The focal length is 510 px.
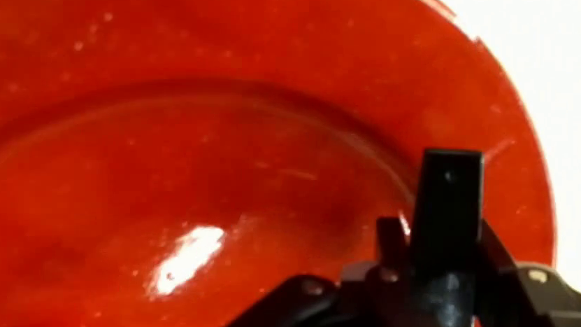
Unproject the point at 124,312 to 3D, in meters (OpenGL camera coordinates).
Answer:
(-0.052, -0.047, -0.166)

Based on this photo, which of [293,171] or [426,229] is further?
[293,171]

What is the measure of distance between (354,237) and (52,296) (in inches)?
3.71

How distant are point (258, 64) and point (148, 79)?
2.9 cm

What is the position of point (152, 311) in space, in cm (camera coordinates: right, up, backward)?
(-4.5, -4.8, -16.9)

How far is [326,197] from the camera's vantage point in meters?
0.168

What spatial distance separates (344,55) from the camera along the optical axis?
14.3cm

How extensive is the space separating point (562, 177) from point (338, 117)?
0.359 ft

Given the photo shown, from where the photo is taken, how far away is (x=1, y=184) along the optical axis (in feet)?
0.462

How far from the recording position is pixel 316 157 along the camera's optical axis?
6.38 inches

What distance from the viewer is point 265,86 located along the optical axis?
148 millimetres

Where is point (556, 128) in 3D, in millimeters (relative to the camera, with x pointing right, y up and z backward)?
(104, 14, -192)

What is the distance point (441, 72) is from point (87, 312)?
12.9 centimetres

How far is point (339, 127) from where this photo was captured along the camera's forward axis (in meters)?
0.159

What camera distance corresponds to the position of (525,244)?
0.570 feet

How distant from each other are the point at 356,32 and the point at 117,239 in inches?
3.62

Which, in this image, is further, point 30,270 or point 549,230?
point 549,230

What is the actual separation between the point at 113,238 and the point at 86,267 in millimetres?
12

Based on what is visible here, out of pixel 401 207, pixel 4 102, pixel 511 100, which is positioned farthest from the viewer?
pixel 401 207

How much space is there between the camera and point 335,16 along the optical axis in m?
0.136

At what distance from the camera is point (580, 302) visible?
0.365ft

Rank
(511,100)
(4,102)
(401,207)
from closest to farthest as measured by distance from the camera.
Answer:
(4,102) < (511,100) < (401,207)

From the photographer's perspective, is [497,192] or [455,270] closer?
[455,270]
